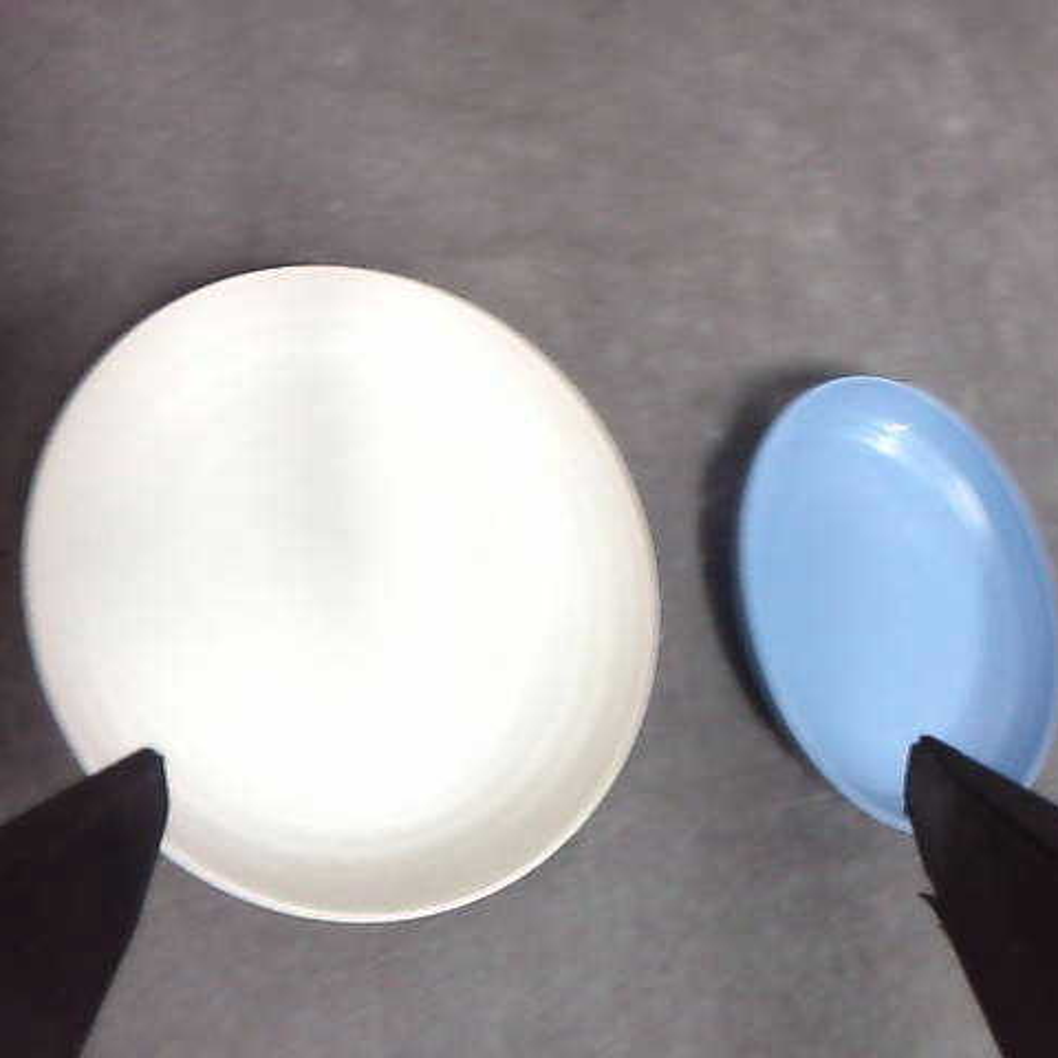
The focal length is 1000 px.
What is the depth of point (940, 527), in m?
0.48
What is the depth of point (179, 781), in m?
0.28
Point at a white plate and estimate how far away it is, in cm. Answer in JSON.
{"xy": [340, 567], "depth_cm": 32.9}
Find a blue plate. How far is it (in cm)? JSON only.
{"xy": [900, 596], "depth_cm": 45.7}
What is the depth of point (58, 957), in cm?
9.9
